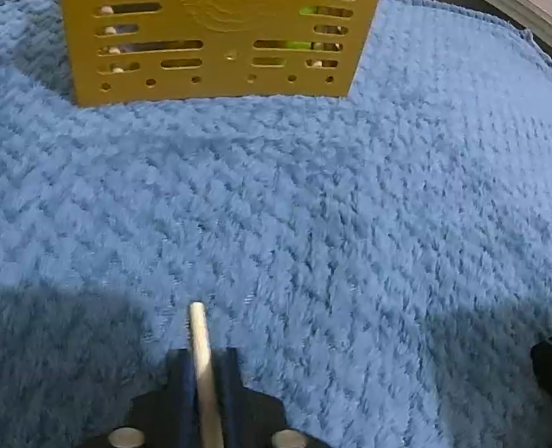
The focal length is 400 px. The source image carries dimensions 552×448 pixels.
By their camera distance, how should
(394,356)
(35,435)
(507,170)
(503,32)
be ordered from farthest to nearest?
(503,32)
(507,170)
(394,356)
(35,435)

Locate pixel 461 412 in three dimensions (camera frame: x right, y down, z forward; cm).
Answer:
(7.3, 6.8, 13.0)

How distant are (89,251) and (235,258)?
54 millimetres

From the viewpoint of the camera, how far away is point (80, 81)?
0.554ft

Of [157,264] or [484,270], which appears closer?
[157,264]

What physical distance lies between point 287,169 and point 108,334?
0.341ft

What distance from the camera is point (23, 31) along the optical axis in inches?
8.65

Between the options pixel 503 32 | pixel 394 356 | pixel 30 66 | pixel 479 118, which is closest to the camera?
pixel 394 356

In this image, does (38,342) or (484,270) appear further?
(484,270)

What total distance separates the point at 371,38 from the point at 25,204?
0.273 meters

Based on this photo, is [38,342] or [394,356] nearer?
[38,342]

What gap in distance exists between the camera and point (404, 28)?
12.90 inches

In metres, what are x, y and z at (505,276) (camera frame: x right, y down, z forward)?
(0.114, 0.022, 0.175)

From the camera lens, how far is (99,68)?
0.552ft

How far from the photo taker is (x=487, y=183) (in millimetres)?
213

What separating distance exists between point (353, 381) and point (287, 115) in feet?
0.441

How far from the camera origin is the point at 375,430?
120mm

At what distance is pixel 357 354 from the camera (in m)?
0.135

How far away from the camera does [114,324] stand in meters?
0.121

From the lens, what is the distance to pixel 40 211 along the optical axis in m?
0.140

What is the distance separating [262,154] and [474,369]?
0.130 m

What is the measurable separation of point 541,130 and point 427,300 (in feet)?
0.795

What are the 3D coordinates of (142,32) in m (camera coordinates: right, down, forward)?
(-0.056, -0.088, 0.161)
